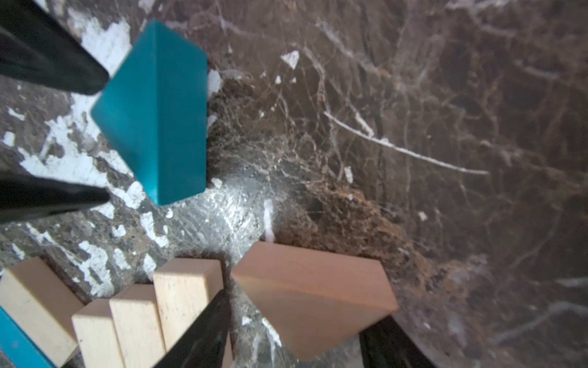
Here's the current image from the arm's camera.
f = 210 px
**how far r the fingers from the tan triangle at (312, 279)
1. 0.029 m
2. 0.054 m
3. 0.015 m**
1.

